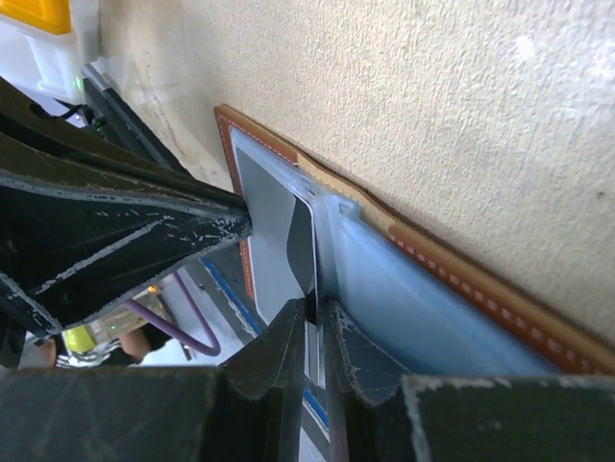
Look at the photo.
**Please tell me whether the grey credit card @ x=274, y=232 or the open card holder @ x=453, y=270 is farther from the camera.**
grey credit card

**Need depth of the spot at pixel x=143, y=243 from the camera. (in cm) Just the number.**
15.8

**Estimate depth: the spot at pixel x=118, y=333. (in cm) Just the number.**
76.5

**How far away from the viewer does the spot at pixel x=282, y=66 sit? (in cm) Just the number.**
11.6

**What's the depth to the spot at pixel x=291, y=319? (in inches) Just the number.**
4.5

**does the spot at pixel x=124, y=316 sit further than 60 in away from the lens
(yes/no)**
No

